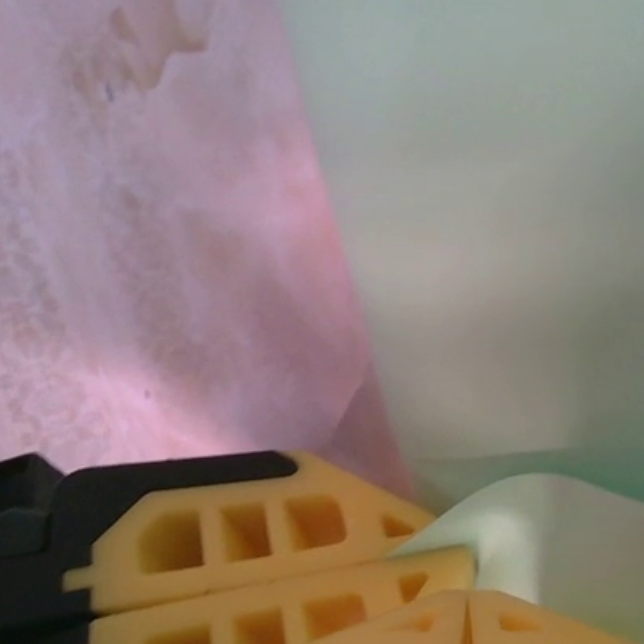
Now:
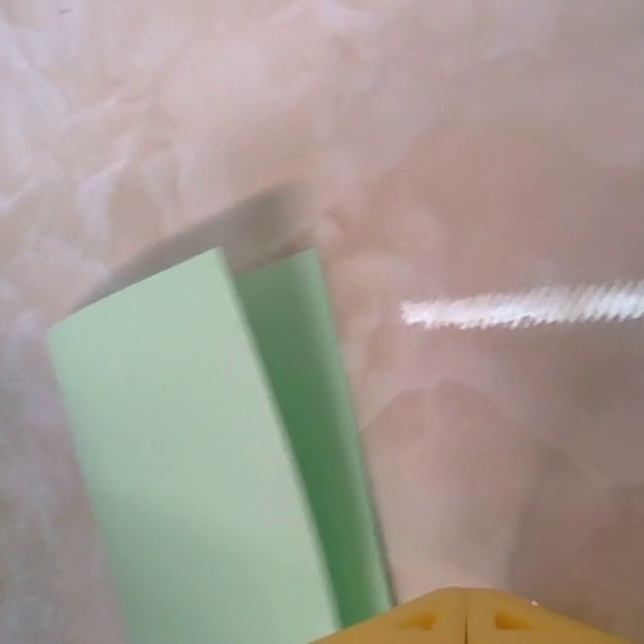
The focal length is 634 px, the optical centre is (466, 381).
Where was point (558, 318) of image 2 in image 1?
out of view
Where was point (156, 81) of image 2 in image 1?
out of view
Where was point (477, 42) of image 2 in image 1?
out of view
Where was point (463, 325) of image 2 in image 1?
out of view
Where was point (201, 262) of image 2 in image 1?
out of view
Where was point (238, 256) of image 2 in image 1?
out of view
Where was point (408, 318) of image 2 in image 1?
out of view
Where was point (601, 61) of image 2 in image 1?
out of view
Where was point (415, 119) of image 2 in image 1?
out of view
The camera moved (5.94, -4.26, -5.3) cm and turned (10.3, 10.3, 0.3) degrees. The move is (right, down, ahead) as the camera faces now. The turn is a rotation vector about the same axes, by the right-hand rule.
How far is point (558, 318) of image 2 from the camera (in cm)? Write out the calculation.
Match in image 1: out of view, so can't triangulate
Depth by eye ~ 8.7 cm
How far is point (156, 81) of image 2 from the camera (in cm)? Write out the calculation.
Match in image 1: out of view, so can't triangulate
Depth by eye ~ 12.1 cm
